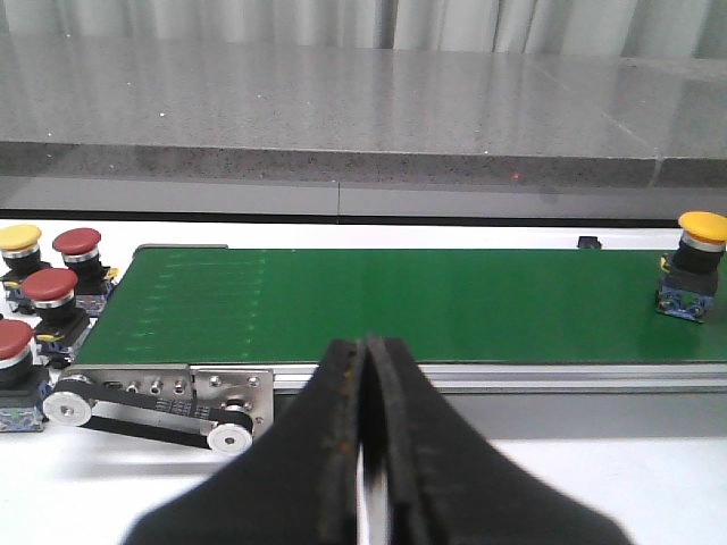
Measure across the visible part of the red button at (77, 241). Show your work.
Physical size ≈ 3.7 cm
Edge pixels: (53, 241), (99, 241)
Size in the image = 99 − 53 = 46 px
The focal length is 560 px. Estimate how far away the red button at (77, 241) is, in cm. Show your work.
Distance from the camera = focal length × physical size ÷ size in the image = 560 × 3.7 ÷ 46 = 45.0 cm
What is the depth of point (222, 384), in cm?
36.1
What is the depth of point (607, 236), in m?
0.67
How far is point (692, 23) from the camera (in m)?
1.22
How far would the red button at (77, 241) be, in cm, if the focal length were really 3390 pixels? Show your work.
Distance from the camera = focal length × physical size ÷ size in the image = 3390 × 3.7 ÷ 46 = 272.7 cm
